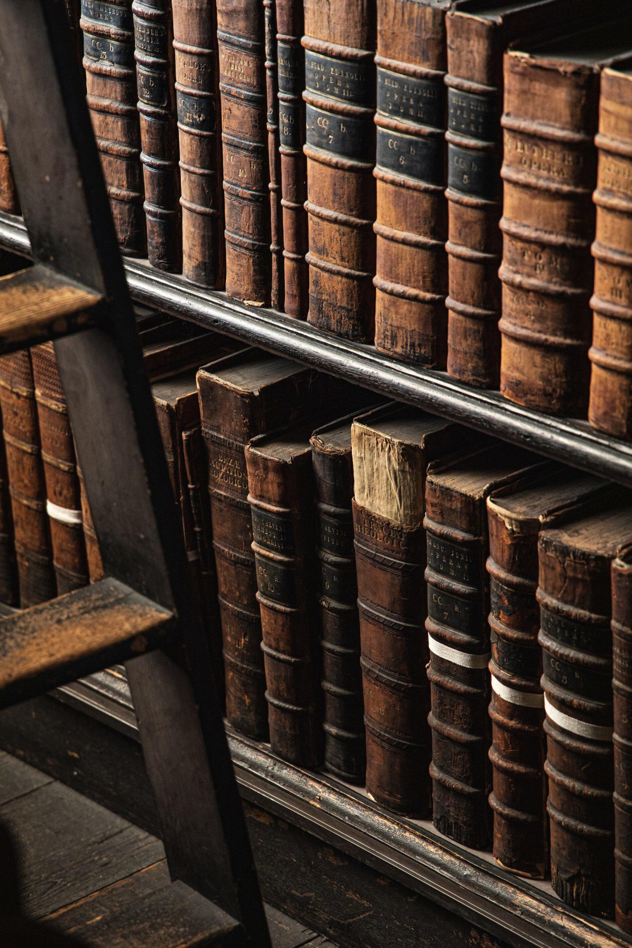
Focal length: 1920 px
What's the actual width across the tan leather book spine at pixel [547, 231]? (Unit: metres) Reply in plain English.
Somewhere near 0.07 metres.
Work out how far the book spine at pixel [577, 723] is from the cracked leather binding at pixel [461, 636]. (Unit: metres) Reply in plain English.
Just about 0.14 metres.
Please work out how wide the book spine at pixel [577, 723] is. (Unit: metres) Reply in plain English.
About 0.06 metres.
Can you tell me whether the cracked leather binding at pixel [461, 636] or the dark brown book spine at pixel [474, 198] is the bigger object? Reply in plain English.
That would be the cracked leather binding.
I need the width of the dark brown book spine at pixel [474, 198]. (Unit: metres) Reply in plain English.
My estimate is 0.04 metres.
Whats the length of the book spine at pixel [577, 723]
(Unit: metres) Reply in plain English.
About 0.32 metres, I think.
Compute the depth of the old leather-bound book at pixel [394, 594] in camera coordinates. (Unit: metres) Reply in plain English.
Looks like 1.80 metres.
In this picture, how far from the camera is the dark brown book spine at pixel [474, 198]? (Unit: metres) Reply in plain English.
Close to 1.57 metres.
